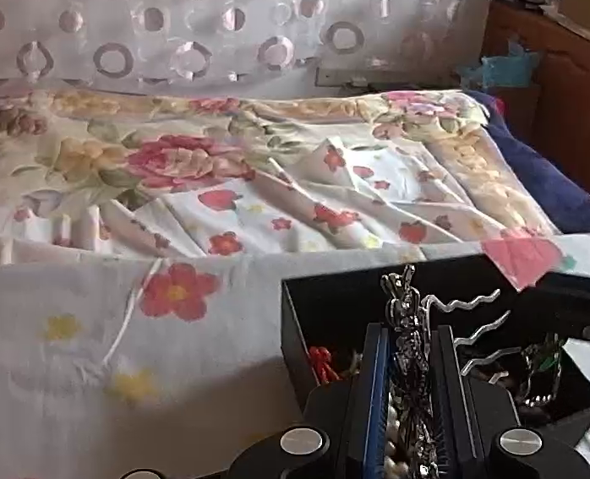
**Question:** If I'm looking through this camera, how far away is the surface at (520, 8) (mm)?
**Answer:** about 1850 mm

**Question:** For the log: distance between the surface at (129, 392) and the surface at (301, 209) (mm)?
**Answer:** about 658 mm

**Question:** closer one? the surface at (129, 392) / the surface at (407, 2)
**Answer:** the surface at (129, 392)

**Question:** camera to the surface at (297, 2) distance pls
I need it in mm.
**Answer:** about 1883 mm

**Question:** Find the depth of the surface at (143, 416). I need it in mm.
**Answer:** about 266 mm

